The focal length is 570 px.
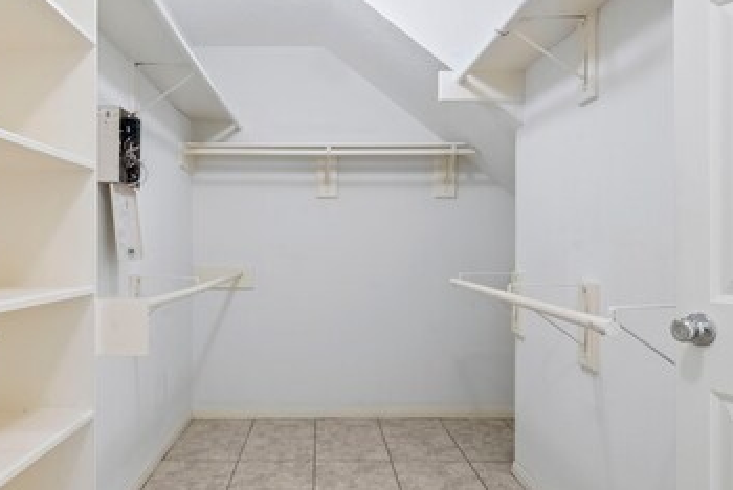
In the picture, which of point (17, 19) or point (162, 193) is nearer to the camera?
point (17, 19)

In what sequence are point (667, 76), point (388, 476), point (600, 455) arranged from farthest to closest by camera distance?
point (388, 476), point (600, 455), point (667, 76)

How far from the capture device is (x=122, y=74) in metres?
2.30

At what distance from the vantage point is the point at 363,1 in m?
2.78

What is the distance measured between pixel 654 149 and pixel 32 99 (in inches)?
66.0

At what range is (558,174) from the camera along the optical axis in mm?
2410

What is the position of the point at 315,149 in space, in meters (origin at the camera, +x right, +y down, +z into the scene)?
(-0.34, -0.59, 3.56)

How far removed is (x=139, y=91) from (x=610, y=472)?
2.39 metres

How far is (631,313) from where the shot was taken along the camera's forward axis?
6.02ft

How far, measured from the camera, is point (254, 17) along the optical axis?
326 cm

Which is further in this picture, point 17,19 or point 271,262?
point 271,262

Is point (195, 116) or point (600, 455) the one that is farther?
point (195, 116)

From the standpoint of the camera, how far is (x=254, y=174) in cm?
374

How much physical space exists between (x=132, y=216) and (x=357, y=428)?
2.01 meters

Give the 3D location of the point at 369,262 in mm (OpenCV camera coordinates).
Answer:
(0, 120, 3833)

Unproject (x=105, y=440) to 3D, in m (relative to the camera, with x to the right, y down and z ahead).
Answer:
(-1.02, 0.76, 2.13)

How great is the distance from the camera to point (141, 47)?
2.23m

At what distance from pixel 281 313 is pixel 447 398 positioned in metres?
1.23

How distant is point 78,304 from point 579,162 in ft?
5.82

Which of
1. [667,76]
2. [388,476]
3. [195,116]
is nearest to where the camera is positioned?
[667,76]

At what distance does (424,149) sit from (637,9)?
1.90m

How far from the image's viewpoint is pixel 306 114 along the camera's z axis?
3770mm

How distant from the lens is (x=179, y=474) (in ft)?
8.89
